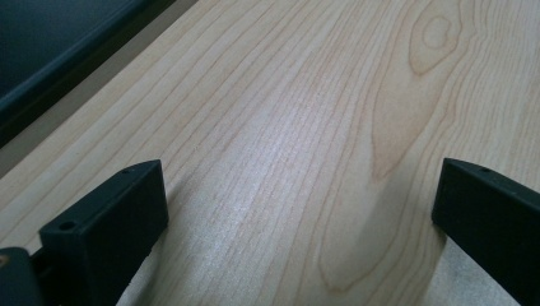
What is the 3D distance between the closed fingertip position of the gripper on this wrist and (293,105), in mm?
34

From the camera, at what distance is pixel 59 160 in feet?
0.326

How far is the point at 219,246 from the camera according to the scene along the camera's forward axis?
87 mm

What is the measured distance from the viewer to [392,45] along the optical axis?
14.9 cm

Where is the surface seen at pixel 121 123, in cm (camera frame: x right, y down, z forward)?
(-6.6, -1.3, 12.2)

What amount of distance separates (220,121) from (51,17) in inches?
4.65

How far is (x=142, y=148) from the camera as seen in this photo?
10.3cm

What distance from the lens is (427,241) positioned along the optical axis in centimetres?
9.2

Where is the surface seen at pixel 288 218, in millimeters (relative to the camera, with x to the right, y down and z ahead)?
(6, 22, 92)

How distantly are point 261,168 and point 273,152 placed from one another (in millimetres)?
22

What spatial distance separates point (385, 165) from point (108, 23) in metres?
0.158

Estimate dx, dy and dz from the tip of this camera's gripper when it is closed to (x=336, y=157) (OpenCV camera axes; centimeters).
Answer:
(1.9, -0.6, 0.5)

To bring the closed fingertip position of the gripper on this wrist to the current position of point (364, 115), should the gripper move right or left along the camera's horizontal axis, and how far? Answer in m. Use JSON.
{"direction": "right", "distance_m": 0.034}

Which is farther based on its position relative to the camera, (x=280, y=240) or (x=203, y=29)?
(x=203, y=29)

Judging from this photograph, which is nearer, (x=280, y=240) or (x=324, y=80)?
(x=280, y=240)

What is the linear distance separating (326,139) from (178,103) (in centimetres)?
7.1

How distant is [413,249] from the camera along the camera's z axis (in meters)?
0.094

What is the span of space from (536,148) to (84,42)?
0.726ft

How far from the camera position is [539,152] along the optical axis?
0.394ft

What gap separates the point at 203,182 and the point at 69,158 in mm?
50

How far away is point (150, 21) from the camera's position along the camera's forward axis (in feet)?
0.514

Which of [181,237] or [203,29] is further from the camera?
[203,29]

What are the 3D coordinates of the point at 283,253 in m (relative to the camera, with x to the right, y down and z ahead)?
(0.004, 0.032, 0.088)

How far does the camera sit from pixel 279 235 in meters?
0.089

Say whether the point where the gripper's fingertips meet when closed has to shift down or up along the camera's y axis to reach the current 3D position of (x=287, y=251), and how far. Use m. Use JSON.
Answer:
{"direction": "down", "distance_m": 0.025}
